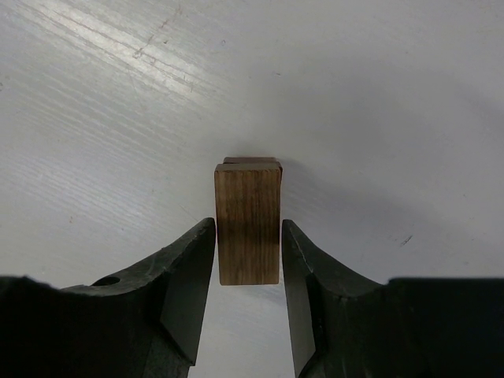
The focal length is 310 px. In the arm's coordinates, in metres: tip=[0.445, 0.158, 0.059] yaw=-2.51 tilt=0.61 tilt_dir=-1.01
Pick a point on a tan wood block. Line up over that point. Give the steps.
Tan wood block: pixel (248, 224)
Spot straight below the gripper: (246, 226)
Offset right in the image ≈ 0.000 m
Offset up in the image ≈ 0.002 m
Image right, in the arm's axes = (cos(yaw), sin(yaw)) = (cos(-2.51), sin(-2.51)) = (-0.807, -0.590)
Image up, in the arm's axes = (-sin(yaw), cos(yaw)) = (0.590, -0.807)
Move = offset right × image right + offset up × image up = 0.000 × (-0.807, -0.590) + 0.002 × (0.590, -0.807) = (0.001, -0.002) m
Goal = tip + move = (0.445, 0.158) + (0.001, -0.002) = (0.446, 0.156) m
Length of the move = √(0.001² + (-0.002)²) = 0.002 m
Lined up before moving (within 0.02 m)? 0.002 < 0.02, so yes
